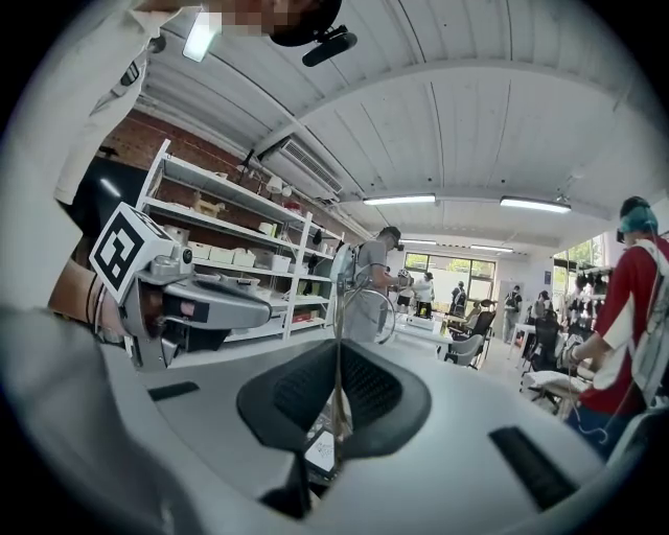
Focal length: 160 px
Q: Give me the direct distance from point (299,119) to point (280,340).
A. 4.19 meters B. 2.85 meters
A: B
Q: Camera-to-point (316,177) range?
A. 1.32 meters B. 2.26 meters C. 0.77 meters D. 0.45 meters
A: B
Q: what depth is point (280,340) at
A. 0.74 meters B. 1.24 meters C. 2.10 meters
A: C
